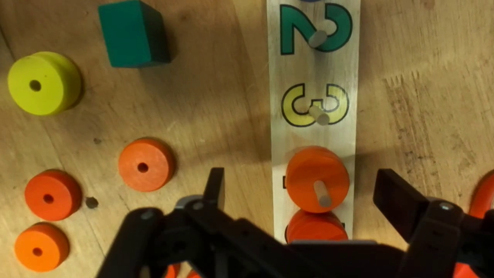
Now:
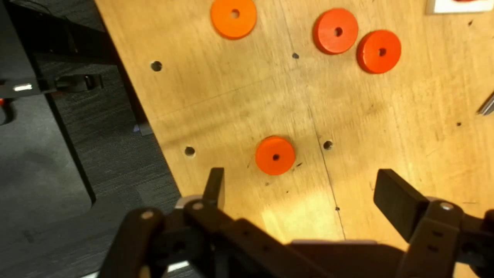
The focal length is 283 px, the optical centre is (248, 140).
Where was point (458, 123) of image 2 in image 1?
out of view
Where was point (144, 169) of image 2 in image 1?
hidden
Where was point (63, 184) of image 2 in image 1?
out of view
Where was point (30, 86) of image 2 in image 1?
out of view
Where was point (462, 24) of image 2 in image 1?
hidden
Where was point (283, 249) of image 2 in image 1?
on the gripper
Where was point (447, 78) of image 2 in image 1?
out of view
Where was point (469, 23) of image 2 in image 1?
hidden
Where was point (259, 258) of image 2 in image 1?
on the gripper
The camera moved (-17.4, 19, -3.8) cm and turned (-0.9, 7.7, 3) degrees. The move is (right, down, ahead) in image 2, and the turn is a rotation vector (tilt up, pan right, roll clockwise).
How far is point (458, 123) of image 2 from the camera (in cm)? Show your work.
In image 1: out of view, so can't triangulate
Depth by eye ≈ 28.5 cm
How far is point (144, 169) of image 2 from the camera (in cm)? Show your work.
In image 1: hidden, so can't triangulate
Depth by eye ≈ 119.3 cm
